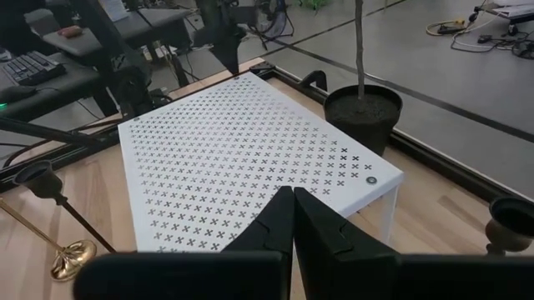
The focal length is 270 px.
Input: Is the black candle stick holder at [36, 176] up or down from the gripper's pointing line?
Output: Down.
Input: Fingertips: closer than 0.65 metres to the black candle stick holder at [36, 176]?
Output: Yes.
